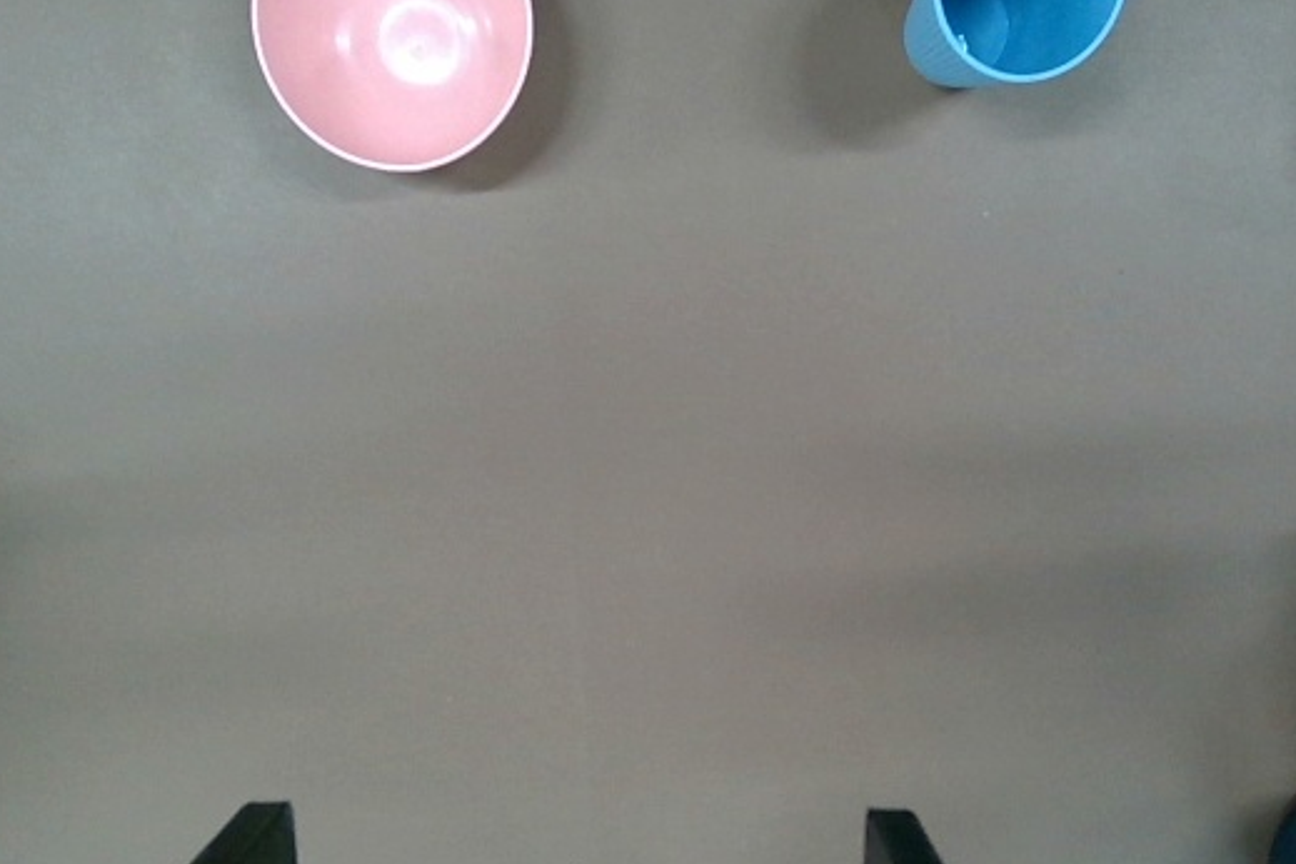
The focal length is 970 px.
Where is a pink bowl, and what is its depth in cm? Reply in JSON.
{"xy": [393, 23], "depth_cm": 50.6}
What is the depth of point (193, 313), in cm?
55.1
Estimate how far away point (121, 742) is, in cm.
61.3
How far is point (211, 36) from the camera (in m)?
0.52
